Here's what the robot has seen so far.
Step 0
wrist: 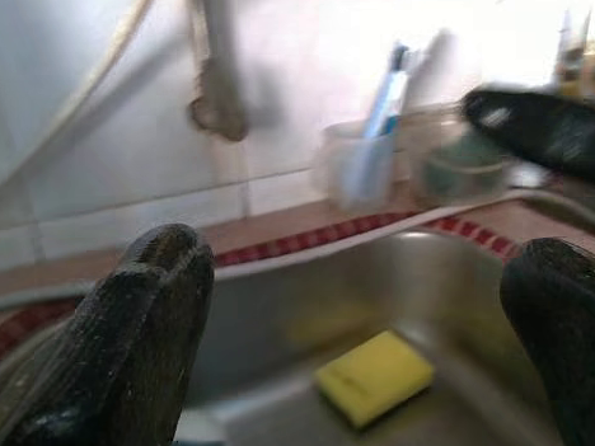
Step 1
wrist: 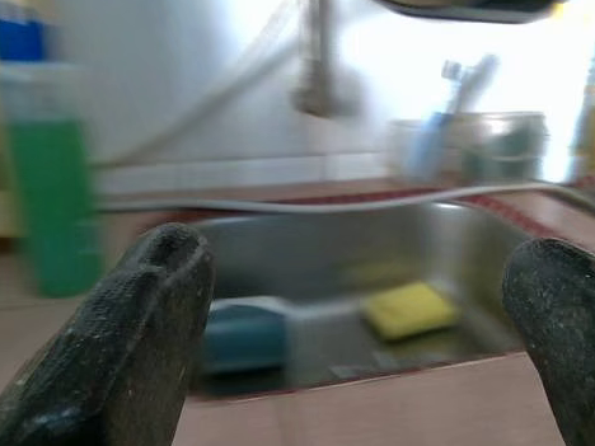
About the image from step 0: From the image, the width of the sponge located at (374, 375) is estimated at 7.0 cm.
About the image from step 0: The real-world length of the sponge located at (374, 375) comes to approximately 9.9 cm.
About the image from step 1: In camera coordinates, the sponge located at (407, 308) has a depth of 63.5 cm.
